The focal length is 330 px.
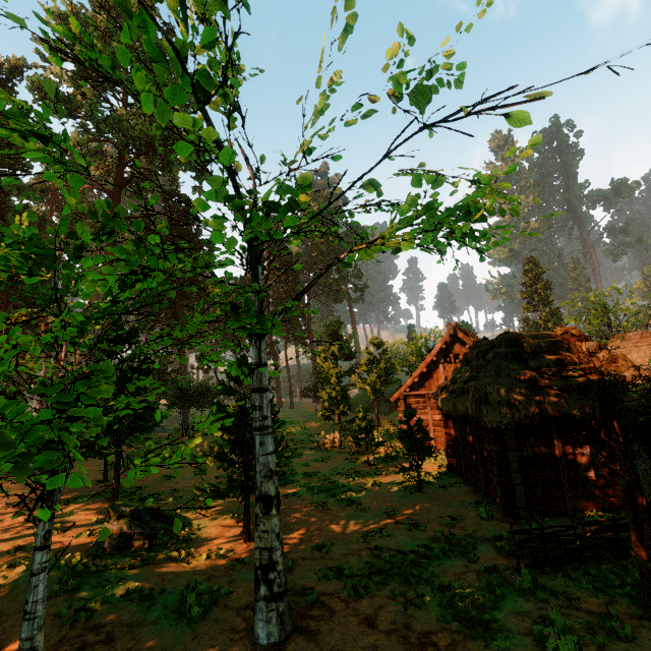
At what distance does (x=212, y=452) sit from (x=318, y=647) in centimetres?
642

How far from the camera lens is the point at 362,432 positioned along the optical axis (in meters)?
19.3

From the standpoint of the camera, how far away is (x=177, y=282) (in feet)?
134

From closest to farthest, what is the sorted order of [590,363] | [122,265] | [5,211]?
[122,265], [590,363], [5,211]

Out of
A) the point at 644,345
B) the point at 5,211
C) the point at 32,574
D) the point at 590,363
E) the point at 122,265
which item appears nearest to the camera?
the point at 32,574

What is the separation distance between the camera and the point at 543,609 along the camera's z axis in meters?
6.69

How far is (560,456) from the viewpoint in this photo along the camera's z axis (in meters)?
11.4

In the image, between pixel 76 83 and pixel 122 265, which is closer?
pixel 122 265

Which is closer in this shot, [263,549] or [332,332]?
[263,549]

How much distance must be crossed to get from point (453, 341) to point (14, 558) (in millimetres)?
22391

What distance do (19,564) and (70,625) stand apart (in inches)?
139

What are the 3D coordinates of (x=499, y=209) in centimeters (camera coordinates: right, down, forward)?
(400, -267, 746)

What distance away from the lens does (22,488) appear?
18.9m

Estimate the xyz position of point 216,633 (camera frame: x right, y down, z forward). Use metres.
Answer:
(-2.17, 6.11, 6.46)

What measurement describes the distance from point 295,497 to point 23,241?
1366 cm

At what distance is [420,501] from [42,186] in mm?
65455

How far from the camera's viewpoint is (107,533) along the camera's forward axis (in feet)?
13.8

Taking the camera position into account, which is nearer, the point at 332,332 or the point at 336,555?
the point at 336,555

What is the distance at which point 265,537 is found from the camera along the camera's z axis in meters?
6.55

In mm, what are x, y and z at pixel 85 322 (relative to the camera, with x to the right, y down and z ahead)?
(-3904, -41, 5305)

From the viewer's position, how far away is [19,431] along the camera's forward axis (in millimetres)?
2326

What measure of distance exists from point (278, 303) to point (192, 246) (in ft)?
71.1

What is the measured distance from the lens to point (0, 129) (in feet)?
15.3
